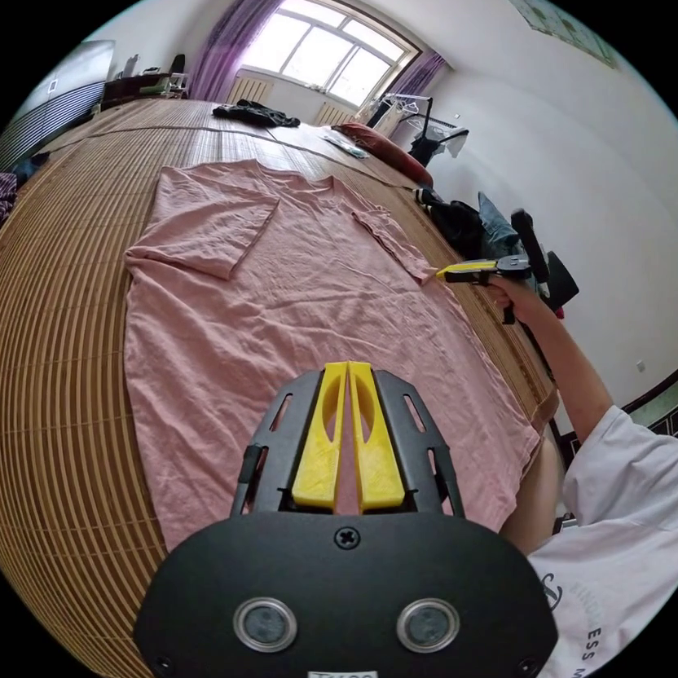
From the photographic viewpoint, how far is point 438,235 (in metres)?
1.57

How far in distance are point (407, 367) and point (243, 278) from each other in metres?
0.53

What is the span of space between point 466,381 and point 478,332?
0.43 metres

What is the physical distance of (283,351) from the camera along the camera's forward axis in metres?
0.49

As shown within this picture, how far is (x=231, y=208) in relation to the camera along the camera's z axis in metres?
0.66

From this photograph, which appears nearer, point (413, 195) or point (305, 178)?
point (305, 178)

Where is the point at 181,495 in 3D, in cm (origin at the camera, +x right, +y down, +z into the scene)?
(-24.6, 23.0, 24.8)

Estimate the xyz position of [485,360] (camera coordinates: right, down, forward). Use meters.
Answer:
(0.708, 0.089, 0.977)

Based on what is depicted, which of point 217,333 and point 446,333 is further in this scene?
point 446,333

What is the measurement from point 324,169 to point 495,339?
1.49 m

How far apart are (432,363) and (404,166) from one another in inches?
113.29

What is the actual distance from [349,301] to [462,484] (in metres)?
0.66

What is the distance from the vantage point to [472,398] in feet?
2.52

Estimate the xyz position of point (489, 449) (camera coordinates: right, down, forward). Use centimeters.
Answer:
(55.8, 39.4, 67.3)

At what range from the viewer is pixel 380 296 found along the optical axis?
795 mm

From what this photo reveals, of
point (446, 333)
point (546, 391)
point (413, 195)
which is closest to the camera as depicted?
point (446, 333)

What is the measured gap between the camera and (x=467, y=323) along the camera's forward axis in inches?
41.47

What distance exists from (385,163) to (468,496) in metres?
3.22

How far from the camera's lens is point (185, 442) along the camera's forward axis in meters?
0.30

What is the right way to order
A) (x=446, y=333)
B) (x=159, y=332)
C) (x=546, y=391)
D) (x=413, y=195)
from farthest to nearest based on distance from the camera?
(x=413, y=195) → (x=546, y=391) → (x=446, y=333) → (x=159, y=332)

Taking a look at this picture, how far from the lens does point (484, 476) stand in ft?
1.95

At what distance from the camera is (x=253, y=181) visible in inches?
32.27
